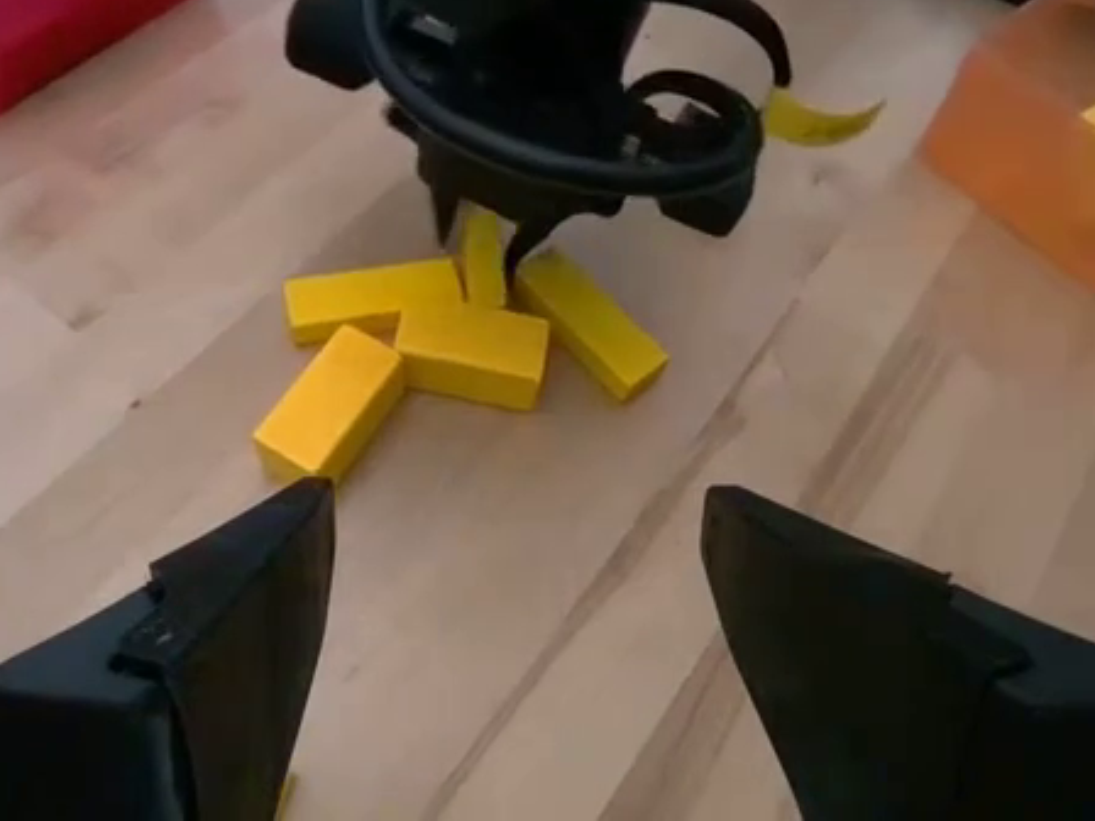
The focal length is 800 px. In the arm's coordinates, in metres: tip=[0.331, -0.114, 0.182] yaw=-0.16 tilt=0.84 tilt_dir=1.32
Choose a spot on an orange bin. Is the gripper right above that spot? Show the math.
Orange bin: at (1076, 128)
Spot straight below the gripper: (422, 700)
Offset right in the picture ≈ 0.289 m
Offset up in the picture ≈ 0.235 m
Picture right, in the arm's axes = (cos(yaw), sin(yaw)) = (cos(-0.16), sin(-0.16)) = (0.987, -0.159)
Picture up, in the arm's axes = (-sin(yaw), cos(yaw)) = (0.159, 0.987)
Move = offset right × picture right + offset up × picture up = 0.289 × (0.987, -0.159) + 0.235 × (0.159, 0.987) = (0.323, 0.186) m
Goal = tip + move = (0.331, -0.114) + (0.323, 0.186) = (0.654, 0.072) m
Length of the move = √(0.323² + 0.186²) = 0.373 m
Lined up (within 0.02 m)? 0.373 ≥ 0.02, so no
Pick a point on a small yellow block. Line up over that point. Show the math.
Small yellow block: at (472, 348)
Spot straight below the gripper: (422, 700)
Offset right in the picture ≈ 0.017 m
Offset up in the picture ≈ 0.128 m
Picture right, in the arm's axes = (cos(yaw), sin(yaw)) = (cos(-0.16), sin(-0.16)) = (0.987, -0.159)
Picture up, in the arm's axes = (-sin(yaw), cos(yaw)) = (0.159, 0.987)
Move = offset right × picture right + offset up × picture up = 0.017 × (0.987, -0.159) + 0.128 × (0.159, 0.987) = (0.037, 0.124) m
Goal = tip + move = (0.331, -0.114) + (0.037, 0.124) = (0.368, 0.010) m
Length of the move = √(0.037² + 0.124²) = 0.129 m
Lined up before the move (within 0.02 m)? 0.129 ≥ 0.02, so no
